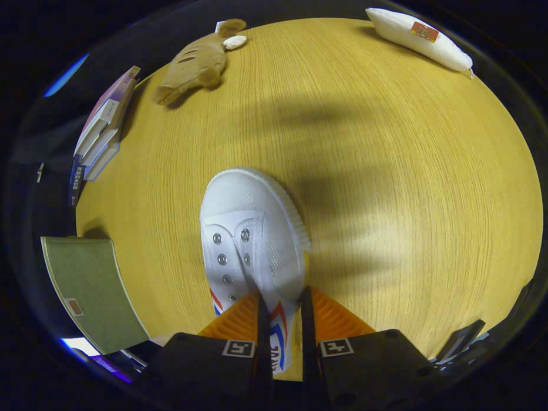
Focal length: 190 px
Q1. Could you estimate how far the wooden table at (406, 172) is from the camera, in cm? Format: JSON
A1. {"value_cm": 13.6}

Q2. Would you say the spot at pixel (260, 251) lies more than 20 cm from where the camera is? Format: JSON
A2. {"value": false}

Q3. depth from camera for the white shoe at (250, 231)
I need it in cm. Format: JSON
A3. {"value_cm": 12.7}

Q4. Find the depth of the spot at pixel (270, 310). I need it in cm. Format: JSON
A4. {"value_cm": 11.5}

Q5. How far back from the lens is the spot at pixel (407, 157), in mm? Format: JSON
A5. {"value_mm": 136}

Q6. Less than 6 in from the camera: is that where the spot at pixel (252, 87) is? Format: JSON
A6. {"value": false}

